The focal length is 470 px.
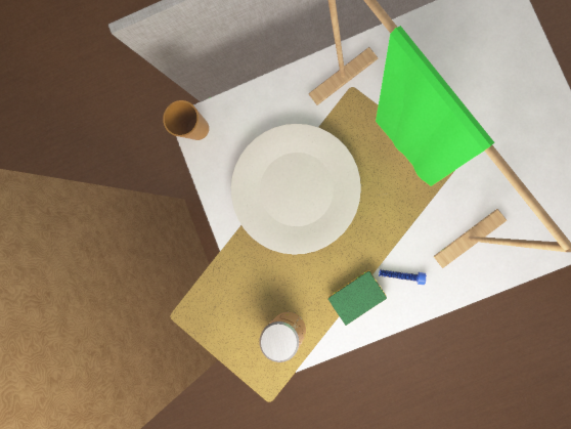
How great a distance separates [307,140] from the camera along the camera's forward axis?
98.0 cm

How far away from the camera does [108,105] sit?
6.815 feet

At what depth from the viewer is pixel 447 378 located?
5.926 feet

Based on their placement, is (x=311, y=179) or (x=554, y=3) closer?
(x=311, y=179)

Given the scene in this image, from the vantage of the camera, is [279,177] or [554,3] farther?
[554,3]

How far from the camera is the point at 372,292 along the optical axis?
0.925 metres

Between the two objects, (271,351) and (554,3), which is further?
(554,3)

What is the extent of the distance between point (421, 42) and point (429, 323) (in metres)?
1.201

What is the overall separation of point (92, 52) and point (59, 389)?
5.228 ft

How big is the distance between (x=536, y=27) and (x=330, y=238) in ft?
1.982

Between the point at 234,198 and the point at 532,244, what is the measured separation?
0.600 m

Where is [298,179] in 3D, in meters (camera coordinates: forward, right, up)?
(0.989, 0.028, 0.073)

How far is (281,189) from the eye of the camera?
3.262 feet

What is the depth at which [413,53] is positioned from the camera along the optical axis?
19.27 inches

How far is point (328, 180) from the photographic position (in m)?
0.978

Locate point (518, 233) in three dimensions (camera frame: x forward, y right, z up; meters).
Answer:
(0.914, 0.467, -0.039)

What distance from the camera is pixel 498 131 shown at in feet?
3.040

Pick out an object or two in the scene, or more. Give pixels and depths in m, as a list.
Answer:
- plate (296, 188): 0.989 m
- cup (185, 121): 1.020 m
- can (282, 337): 0.878 m
- bolt (407, 276): 0.932 m
